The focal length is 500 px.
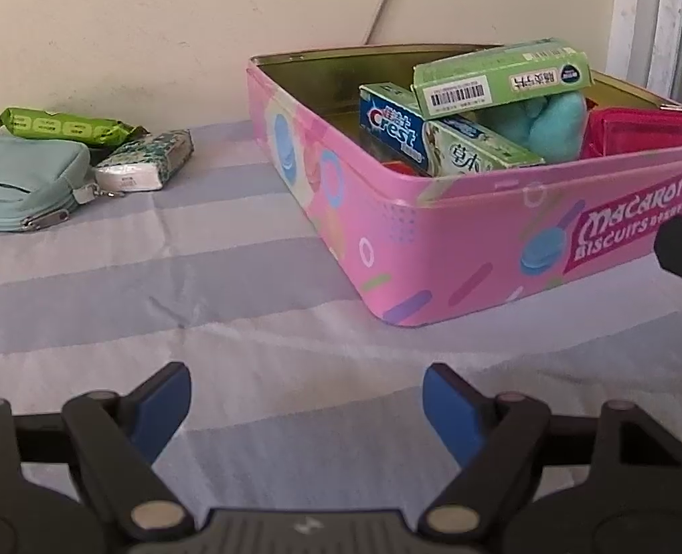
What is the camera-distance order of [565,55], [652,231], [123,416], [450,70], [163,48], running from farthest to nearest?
1. [163,48]
2. [450,70]
3. [565,55]
4. [652,231]
5. [123,416]

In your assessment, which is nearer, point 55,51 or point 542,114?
point 542,114

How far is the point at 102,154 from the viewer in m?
0.345

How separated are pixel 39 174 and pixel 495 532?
0.333 m

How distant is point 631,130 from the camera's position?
0.887 ft

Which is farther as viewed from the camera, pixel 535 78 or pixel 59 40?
pixel 59 40

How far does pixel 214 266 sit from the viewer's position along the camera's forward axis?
25.0 centimetres

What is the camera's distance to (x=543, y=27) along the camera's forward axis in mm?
500

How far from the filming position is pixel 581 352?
199 millimetres

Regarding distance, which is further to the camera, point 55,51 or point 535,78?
point 55,51

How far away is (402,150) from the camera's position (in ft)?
1.173

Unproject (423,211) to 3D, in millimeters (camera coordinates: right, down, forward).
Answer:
(30, -24, 180)

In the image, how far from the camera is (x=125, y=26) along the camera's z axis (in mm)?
370

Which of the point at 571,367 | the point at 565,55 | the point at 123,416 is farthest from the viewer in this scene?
the point at 565,55

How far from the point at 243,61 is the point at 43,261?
274mm

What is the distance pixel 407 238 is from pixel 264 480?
102mm

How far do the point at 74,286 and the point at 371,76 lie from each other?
1.085ft

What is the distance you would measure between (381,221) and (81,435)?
0.141 metres

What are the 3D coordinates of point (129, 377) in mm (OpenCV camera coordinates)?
(-85, 42, 187)

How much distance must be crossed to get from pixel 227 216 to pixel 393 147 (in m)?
0.148

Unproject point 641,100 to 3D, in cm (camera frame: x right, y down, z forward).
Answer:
(25.5, -14.4, 34.2)

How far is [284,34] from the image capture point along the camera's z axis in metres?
0.424

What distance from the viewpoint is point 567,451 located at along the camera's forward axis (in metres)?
0.089
